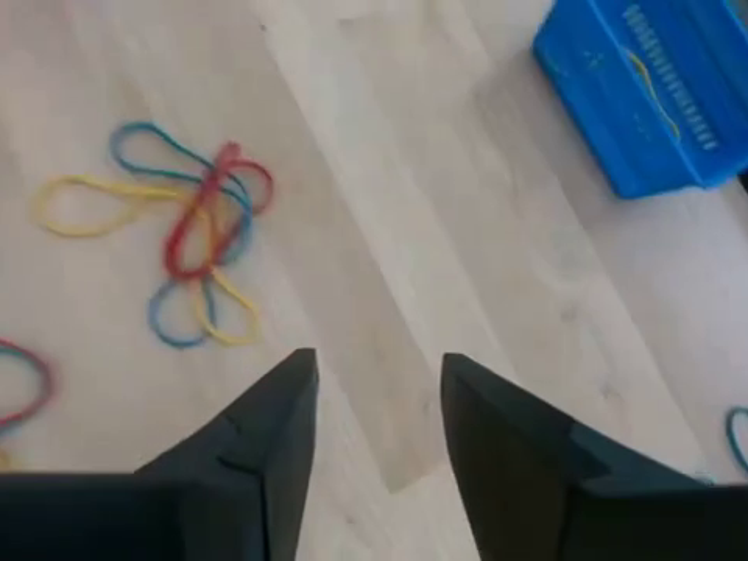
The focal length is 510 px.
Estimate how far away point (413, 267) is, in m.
0.28
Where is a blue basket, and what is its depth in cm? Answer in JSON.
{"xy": [702, 147], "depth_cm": 35.1}
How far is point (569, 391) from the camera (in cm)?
28.5
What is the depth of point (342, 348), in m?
0.25
